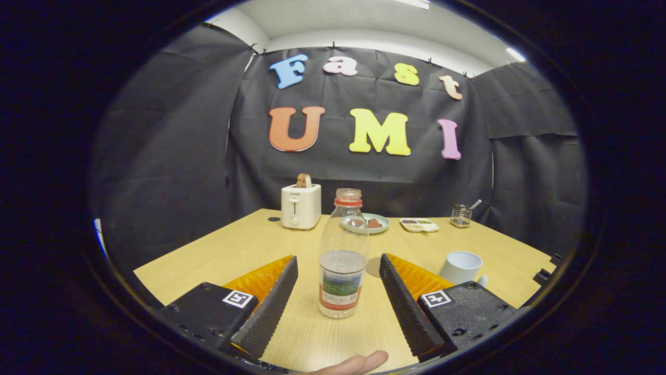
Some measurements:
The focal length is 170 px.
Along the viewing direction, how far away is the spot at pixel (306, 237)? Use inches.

20.6

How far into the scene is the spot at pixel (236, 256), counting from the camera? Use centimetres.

32.7

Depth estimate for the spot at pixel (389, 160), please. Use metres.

0.865

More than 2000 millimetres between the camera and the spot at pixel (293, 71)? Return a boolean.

False

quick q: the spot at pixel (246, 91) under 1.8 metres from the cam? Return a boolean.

True

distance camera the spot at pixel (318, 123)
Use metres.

0.858

